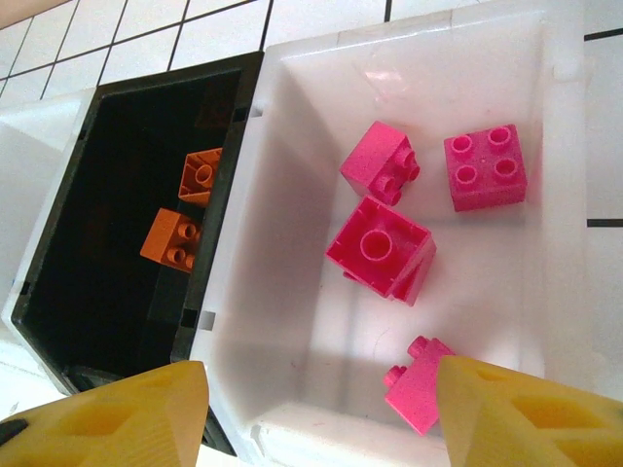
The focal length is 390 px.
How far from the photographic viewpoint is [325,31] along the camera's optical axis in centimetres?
27.3

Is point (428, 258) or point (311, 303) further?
point (311, 303)

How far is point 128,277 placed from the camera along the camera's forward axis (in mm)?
239

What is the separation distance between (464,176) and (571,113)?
0.211 ft

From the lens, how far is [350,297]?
0.658 feet

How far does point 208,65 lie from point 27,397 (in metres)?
0.281

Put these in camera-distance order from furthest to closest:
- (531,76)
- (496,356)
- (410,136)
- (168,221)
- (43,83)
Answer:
(43,83)
(168,221)
(410,136)
(496,356)
(531,76)

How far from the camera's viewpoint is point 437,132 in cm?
19.2

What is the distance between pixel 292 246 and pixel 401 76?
0.088m

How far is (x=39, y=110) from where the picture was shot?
0.257 metres

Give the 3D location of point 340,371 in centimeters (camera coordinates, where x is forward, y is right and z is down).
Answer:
(19.1, 1.4, 6.7)

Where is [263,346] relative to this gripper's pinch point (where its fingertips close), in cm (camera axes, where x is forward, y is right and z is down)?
(6.8, -2.2, 1.1)

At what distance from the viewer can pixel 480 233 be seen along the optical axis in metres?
0.183

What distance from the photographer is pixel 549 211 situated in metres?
0.107

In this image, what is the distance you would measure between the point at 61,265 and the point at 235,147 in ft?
0.398

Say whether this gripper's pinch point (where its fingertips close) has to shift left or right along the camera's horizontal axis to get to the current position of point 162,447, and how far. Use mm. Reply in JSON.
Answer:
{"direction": "left", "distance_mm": 29}

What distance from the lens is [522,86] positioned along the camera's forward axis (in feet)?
0.496

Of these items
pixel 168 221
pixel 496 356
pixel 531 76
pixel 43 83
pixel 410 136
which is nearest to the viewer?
pixel 531 76

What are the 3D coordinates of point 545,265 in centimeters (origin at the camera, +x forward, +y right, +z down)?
(10.4, 6.4, 0.8)

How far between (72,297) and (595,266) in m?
0.257

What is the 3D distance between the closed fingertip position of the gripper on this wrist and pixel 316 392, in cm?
10.9

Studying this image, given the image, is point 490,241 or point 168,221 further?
point 168,221

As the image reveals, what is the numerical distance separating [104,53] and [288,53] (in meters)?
0.334

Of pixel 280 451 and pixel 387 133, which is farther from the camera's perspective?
pixel 387 133

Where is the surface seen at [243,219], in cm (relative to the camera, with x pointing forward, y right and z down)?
(14.9, -2.6, -0.7)

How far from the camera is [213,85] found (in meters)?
0.192

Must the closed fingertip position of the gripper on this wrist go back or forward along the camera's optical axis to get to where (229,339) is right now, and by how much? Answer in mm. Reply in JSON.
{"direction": "forward", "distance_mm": 47}
